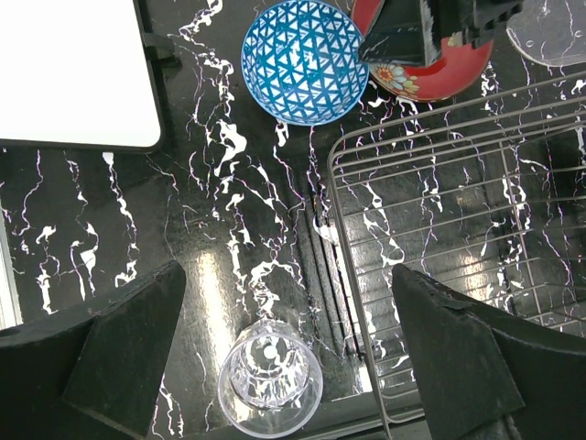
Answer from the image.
What depth would a depth sensor at the camera report for the point at (170,161) in cm?
Answer:
That's 36.6 cm.
Would you say the point at (316,316) sits under 55 cm away from the camera? Return a boolean.
Answer:
true
closer one? the point at (256,123) / the point at (442,403)
Answer:
The point at (442,403), by the look of it.
Please tell me whether the point at (565,260) or the point at (120,423) is farther from the camera.
Answer:
My answer is the point at (565,260).
In this picture, how far from the camera is the point at (38,304) in cm?
Answer:
It's roughly 35.0 cm from the lens.
Length of the straight line joining the point at (38,304) and the point at (565,260) in cm?
Answer:
roughly 56.6 cm
